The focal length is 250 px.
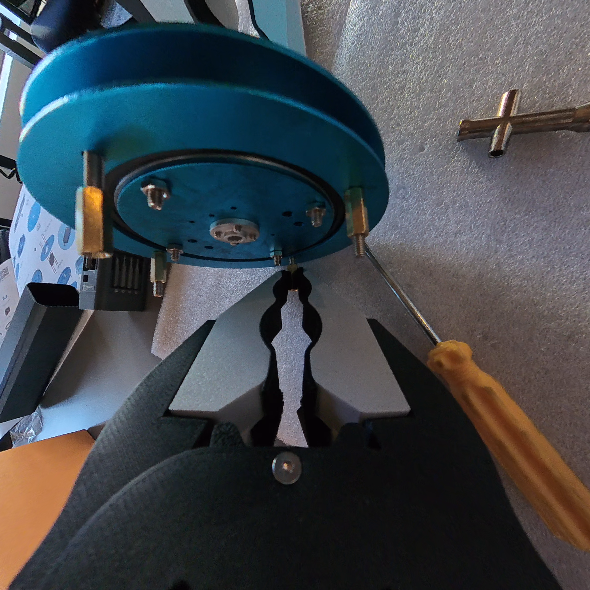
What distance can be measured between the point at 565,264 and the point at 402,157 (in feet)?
0.277

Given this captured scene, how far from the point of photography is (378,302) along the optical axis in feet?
0.422

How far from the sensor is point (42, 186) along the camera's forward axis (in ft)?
0.235

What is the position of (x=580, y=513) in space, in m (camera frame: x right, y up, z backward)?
(0.089, -0.068, -0.078)

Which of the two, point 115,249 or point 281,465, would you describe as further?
point 115,249

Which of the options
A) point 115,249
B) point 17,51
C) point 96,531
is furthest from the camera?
point 17,51

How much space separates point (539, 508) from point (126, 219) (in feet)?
0.571

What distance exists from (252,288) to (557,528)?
0.167 m

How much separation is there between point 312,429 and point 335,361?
8.1 centimetres

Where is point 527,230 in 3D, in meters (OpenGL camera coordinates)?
(0.096, 0.027, -0.103)

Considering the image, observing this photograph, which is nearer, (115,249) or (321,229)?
(321,229)

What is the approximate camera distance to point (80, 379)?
0.281m

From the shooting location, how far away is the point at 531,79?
0.106 metres

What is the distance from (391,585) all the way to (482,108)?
6.56 inches

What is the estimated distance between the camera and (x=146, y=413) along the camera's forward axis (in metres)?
0.064

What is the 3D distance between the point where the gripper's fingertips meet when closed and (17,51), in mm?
1649

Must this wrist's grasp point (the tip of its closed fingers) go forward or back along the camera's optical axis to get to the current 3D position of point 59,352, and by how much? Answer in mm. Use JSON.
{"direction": "forward", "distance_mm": 144}

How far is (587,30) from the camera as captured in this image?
99mm

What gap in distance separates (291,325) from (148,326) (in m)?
0.154

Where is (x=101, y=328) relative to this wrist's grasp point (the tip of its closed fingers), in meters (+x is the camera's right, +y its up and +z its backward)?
(-0.209, -0.051, -0.116)

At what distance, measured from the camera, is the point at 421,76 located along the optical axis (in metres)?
0.128

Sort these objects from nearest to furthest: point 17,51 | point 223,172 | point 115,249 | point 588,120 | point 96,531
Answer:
1. point 96,531
2. point 223,172
3. point 588,120
4. point 115,249
5. point 17,51

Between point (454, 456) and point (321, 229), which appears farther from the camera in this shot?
point (321, 229)

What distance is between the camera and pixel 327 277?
14.4cm

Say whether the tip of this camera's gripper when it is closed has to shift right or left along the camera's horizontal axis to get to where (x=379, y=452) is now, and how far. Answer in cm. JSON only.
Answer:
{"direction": "right", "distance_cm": 1.8}

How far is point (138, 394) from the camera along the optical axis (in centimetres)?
6.9

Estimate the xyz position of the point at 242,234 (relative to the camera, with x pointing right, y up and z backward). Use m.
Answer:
(-0.020, 0.023, -0.094)
